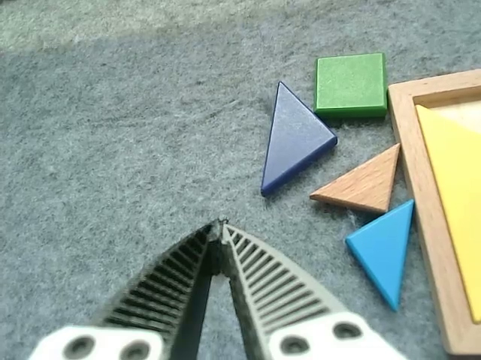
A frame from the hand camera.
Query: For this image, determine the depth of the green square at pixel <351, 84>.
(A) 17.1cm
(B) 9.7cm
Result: A
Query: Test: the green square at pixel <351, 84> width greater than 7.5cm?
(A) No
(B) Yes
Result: A
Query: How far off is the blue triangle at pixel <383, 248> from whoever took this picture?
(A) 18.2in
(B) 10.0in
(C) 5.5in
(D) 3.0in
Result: C
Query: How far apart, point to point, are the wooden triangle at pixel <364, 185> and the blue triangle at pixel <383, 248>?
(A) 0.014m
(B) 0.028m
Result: B
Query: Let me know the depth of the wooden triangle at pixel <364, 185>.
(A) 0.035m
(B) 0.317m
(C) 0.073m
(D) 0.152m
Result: D
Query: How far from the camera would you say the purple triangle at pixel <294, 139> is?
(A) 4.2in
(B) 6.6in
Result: B
